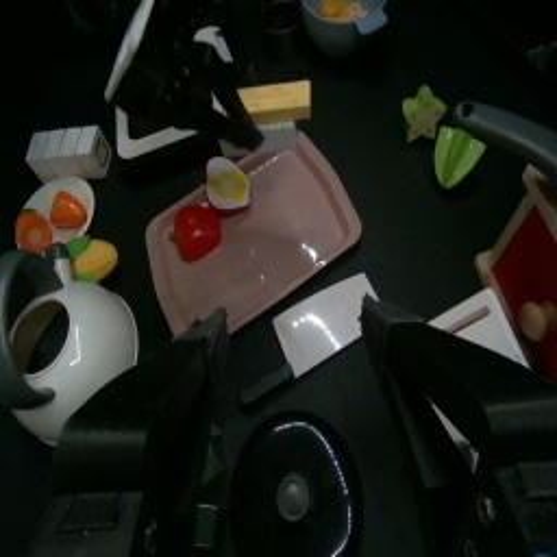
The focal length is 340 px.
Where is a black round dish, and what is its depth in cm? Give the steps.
Pixel: (294, 490)
Edge pixels: (233, 485), (360, 485)
Apparent span = 360 - 233 = 127 px
Actual span ≈ 10.6 cm
Depth = focal length × actual span / apparent span = 340 × 10.6 / 127 = 28.4 cm
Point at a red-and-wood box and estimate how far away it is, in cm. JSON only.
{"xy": [534, 273], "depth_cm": 28.5}
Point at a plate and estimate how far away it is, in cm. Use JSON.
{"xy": [273, 229], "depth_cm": 39.2}
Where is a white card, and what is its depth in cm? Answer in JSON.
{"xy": [338, 331], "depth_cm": 34.0}
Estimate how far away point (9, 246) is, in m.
0.428
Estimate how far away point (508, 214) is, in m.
0.368
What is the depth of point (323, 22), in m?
0.446
